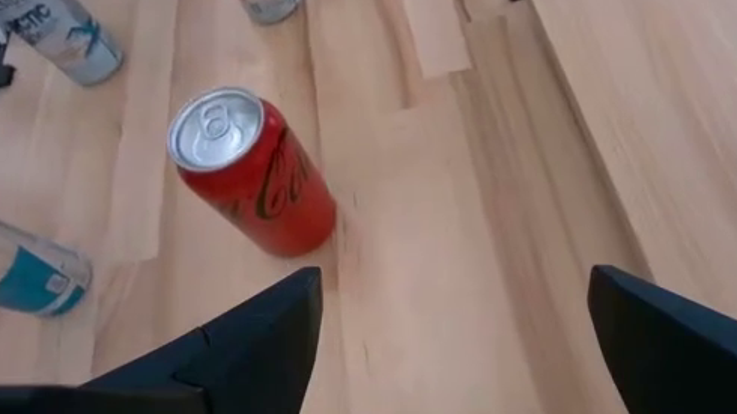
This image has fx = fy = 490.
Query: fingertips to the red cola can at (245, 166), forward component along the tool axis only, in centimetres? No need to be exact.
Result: 15 centimetres
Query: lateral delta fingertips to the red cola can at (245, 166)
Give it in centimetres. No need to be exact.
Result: Left by 10 centimetres
